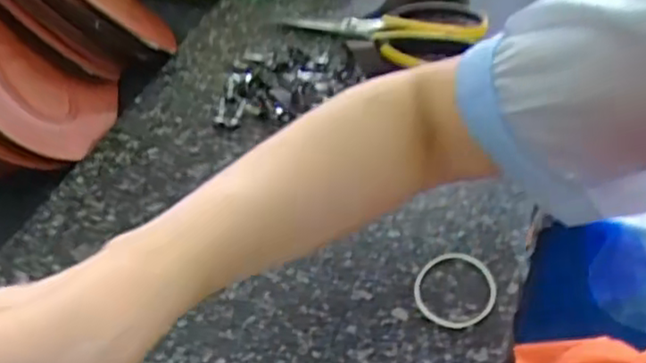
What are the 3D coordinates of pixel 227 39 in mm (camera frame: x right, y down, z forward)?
(-95, -140, 668)

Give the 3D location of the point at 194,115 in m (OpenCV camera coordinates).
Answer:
(-0.111, -0.057, 0.581)

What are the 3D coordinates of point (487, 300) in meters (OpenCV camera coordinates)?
(0.109, 0.079, 0.447)

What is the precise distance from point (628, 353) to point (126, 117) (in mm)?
450

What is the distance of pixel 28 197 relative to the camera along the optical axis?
1.746 ft

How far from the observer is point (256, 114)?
577 mm

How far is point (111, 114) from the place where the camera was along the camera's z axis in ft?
1.961

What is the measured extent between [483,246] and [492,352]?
88mm

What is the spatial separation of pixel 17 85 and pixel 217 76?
0.167 m

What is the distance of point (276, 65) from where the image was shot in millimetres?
642

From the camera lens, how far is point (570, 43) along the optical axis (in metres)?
0.301

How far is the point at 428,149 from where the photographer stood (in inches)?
14.79

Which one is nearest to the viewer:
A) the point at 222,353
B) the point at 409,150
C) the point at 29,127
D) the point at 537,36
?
the point at 537,36

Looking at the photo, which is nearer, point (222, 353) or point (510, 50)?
point (510, 50)

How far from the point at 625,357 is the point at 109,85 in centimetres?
48.4

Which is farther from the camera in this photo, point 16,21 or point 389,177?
point 16,21

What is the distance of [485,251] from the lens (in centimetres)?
47.7

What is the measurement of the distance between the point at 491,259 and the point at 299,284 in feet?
0.446

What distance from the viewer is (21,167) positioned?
0.520 meters

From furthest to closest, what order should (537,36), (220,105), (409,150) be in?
(220,105) > (409,150) > (537,36)

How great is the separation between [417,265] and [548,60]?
0.645ft

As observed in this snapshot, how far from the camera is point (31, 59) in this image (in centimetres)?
56.3
